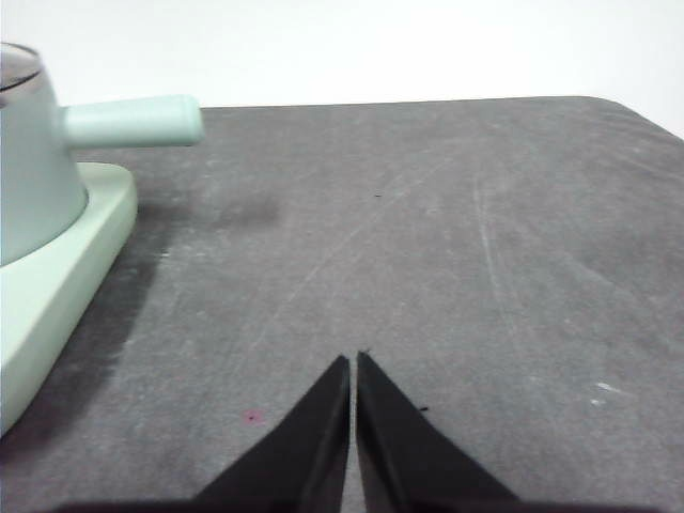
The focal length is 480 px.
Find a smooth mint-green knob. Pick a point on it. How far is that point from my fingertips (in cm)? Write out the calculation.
Where the fingertips would meet: pixel (354, 370), depth ≈ 12.3 cm
Smooth mint-green knob: pixel (160, 120), depth ≈ 29.8 cm
Forward = object depth - fingertip depth = 29.8 - 12.3 = 17.5 cm
Right of the fingertips ≈ -11.8 cm
Down from the fingertips ≈ -11.3 cm
Total distance = √(forward² + right² + down²) = √(17.5² + (-11.8)² + (-11.3)²) = 23.9 cm
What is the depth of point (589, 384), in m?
0.27
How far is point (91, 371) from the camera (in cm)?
27.8
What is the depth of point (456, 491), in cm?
6.8
